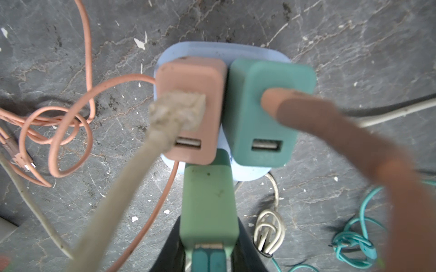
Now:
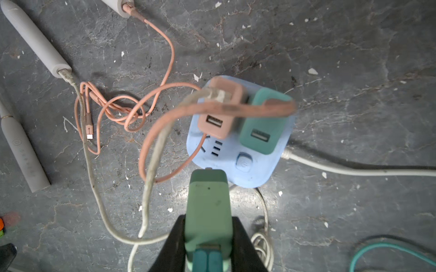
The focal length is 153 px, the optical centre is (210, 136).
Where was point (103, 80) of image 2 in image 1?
[1, 84]
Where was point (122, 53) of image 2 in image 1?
[4, 31]
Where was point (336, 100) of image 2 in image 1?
[349, 26]
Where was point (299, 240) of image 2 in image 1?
[309, 200]
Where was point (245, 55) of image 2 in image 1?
out of view
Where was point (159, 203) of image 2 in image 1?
[152, 209]
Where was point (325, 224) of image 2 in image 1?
[335, 178]
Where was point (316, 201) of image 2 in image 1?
[325, 160]
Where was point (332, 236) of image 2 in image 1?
[342, 187]
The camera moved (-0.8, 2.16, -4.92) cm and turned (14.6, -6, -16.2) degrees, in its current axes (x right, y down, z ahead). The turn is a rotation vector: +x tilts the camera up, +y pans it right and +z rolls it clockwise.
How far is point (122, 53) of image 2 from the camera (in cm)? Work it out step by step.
Match in image 1: (4, 31)
Lens distortion: small, but non-square pixels can throw off triangulation
Depth ≈ 20.8 cm
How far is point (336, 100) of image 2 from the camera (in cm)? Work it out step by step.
Match in image 1: (349, 26)
Lens distortion: small, but non-square pixels can throw off triangulation
Depth ≈ 15.5 cm
